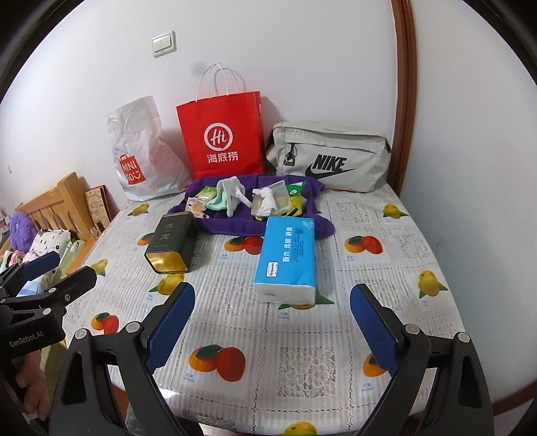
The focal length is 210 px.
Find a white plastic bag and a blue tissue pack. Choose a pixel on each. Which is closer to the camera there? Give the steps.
White plastic bag: at (150, 170), depth: about 50.8 cm
Blue tissue pack: at (284, 279), depth: about 28.5 cm
Compare the depths: 28.5 < 50.8
Closer to the camera: blue tissue pack
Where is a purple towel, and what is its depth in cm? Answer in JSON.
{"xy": [241, 224], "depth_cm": 42.7}
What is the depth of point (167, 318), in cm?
7.9
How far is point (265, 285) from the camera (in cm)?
28.6
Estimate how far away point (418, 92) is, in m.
0.445
